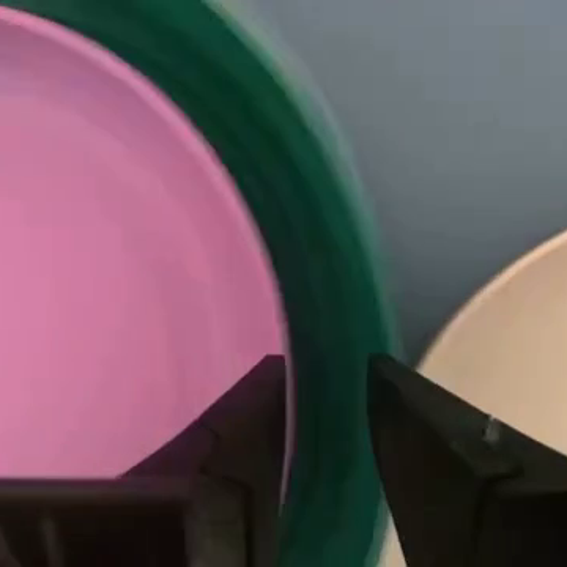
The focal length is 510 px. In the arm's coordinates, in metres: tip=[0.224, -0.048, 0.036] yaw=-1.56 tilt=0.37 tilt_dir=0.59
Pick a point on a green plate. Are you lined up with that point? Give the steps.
Green plate: at (337, 478)
Spot straight below the gripper: (328, 361)
Offset right in the image ≈ 0.002 m
Offset up in the image ≈ -0.028 m
Image right, in the arm's axes = (cos(yaw), sin(yaw)) = (cos(-1.56), sin(-1.56)) = (0.011, -1.000)
Image up, in the arm's axes = (-sin(yaw), cos(yaw)) = (1.000, 0.011)
Move = offset right · image right + offset up · image up = 0.002 · (0.011, -1.000) + (-0.028) · (1.000, 0.011) = (-0.028, -0.002) m
New position = tip + move = (0.224, -0.048) + (-0.028, -0.002) = (0.196, -0.050) m
Length of the move = √((-0.028)² + (-0.002)²) = 0.028 m
Lined up (within 0.02 m)? 0.028 ≥ 0.02, so no
